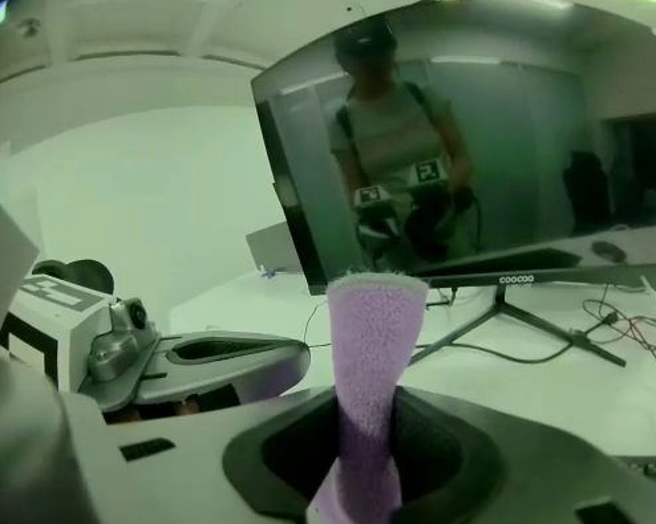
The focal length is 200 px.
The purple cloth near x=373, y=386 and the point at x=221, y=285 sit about 1.404 m from each other.
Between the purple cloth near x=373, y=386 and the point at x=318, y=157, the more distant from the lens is the point at x=318, y=157.
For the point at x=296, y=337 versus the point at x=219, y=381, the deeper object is the point at x=296, y=337.
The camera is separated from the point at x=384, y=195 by 0.231 m.
